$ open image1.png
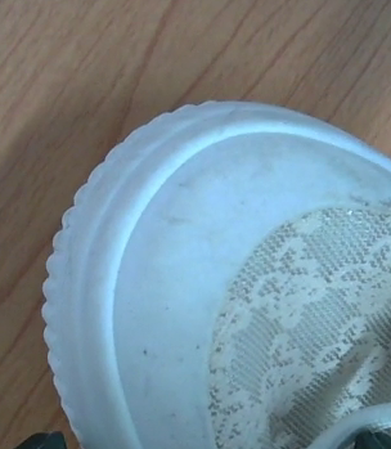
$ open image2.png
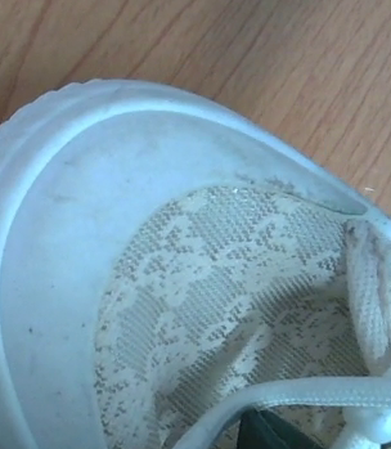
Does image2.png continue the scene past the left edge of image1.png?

No.

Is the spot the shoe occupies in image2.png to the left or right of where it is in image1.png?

Left.

